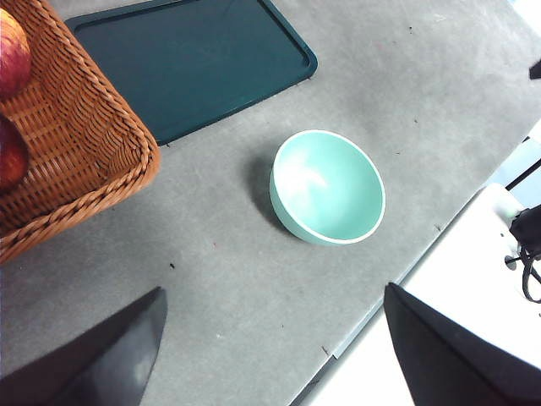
Does a rightward nudge carry the red apple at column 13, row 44 toward the centre or away from the centre of the image?
(1) toward the centre
(2) away from the centre
1

Imagine arms parked at each side of the frame. Which arm, left or right, would need to stretch more to reach the red apple?
(1) left
(2) right
2

